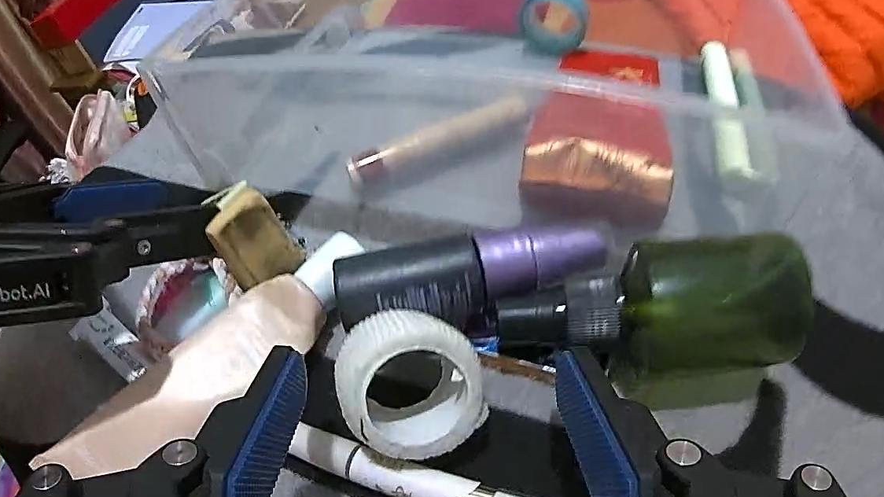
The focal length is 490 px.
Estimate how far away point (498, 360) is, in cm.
14.7
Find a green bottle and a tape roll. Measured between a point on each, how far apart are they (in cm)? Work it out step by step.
Green bottle: at (731, 302), depth ~ 10.8 cm
Tape roll: at (425, 429), depth ~ 12.1 cm
Offset in the image plane ~ 8.7 cm
Depth offset = 12.1 - 10.8 = 1.3 cm
Distance = sqrt(offset in the image plane**2 + depth offset**2) = sqrt(8.7**2 + 1.3**2) = 8.8 cm
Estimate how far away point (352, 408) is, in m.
0.114
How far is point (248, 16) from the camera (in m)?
0.219
